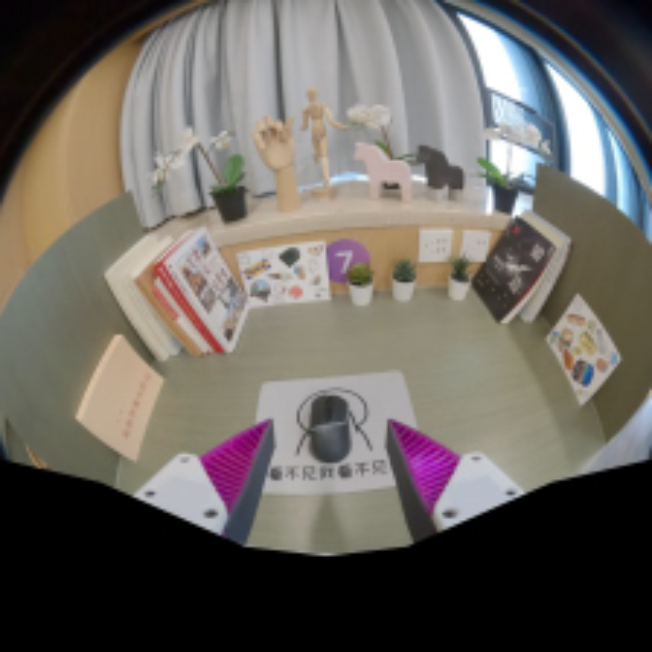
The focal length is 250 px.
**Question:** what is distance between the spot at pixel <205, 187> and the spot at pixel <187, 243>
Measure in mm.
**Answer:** 410 mm.

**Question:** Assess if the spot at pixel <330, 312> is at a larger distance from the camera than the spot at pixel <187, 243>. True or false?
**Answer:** True.

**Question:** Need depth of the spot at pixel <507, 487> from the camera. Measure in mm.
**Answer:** 62 mm.

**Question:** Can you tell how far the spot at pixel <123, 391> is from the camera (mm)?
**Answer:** 355 mm.

